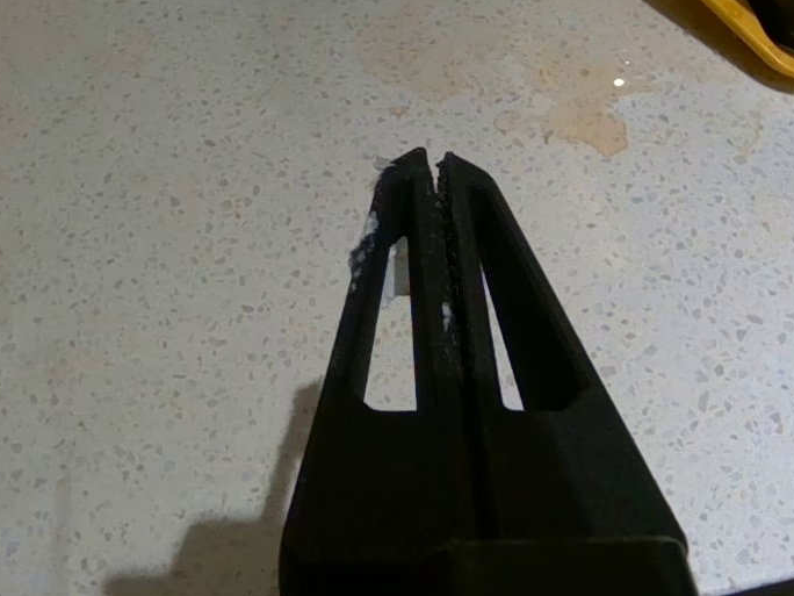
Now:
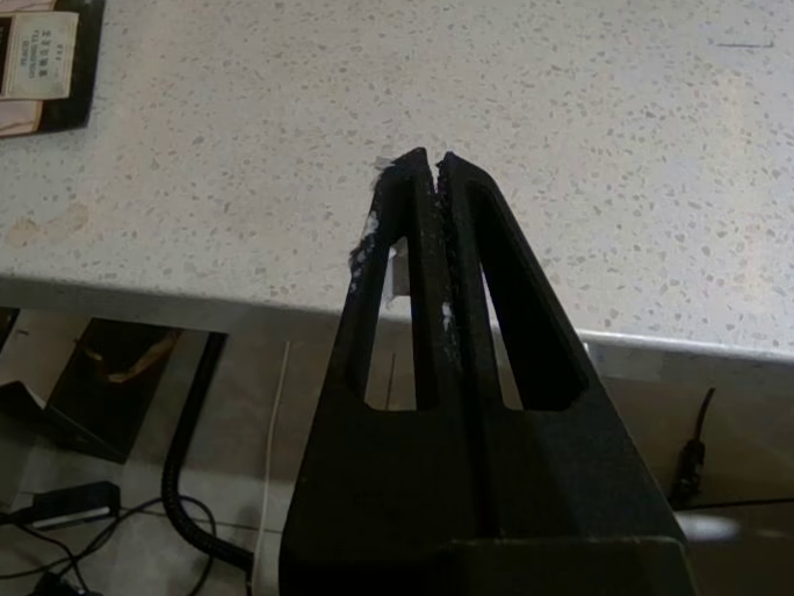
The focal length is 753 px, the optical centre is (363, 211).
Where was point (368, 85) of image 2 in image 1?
[32, 397]
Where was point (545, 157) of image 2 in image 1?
[256, 439]
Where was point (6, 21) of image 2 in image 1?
out of view
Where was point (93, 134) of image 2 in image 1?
out of view
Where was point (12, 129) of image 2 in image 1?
out of view
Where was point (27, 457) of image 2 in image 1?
out of view
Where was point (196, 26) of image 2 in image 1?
out of view
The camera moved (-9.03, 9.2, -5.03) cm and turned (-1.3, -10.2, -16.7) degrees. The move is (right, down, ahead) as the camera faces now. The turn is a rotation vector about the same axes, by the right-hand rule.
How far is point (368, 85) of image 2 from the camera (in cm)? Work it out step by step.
Same point in image 1: (32, 397)
Lens distortion: small
Without the rotation = (32, 397) rotated by (1.3, 10.2, 16.7) degrees = (148, 291)
Disparity in x = 148 − 368 = -220 px
Pixels from centre = 148 − 363 = -215 px
Depth = (focal length × move right − pixels from centre × move ahead) / disparity = (753 × (-9.03) − (-215) × (-5.03)) / (-220) = (-6799.59 − 1081.45) / (-220) = -7881.04 / (-220) = 35.8 cm
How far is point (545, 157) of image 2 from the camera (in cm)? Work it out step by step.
Same point in image 1: (256, 439)
Lens distortion: small
Without the rotation = (256, 439) rotated by (1.3, 10.2, 16.7) degrees = (332, 397)
Disparity in y = 397 − 157 = 240 px
Pixels from centre = 397 − 211 = 186 px
Depth = (focal length × move down − pixels from centre × move ahead) / disparity = (753 × 9.2 − 186 × (-5.03)) / 240 = (6927.6 − (-935.58)) / 240 = 7863.18 / 240 = 32.8 cm
